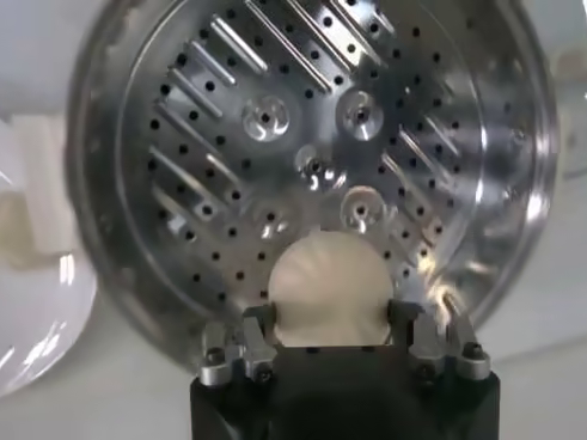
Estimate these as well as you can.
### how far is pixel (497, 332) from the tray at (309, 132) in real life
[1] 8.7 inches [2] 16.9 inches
2

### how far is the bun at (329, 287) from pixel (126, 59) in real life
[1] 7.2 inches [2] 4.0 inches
1

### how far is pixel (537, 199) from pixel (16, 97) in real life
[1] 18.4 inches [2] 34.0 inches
1

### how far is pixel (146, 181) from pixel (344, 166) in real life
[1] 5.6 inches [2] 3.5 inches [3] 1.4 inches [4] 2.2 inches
1

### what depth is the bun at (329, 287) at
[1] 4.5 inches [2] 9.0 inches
2

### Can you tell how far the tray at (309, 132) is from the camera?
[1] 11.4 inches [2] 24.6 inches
1

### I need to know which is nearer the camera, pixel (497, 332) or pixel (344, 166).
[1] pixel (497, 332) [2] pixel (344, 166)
2

